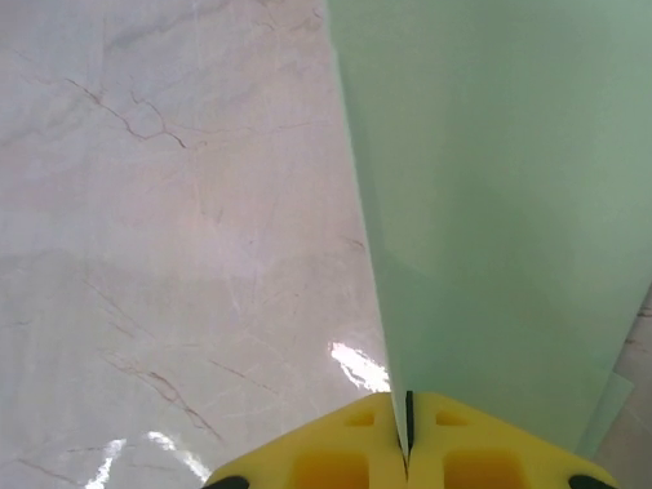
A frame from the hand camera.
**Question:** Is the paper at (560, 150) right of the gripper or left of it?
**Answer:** right

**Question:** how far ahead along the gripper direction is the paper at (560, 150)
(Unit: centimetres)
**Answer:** 2.2 cm

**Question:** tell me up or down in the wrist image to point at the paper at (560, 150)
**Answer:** up

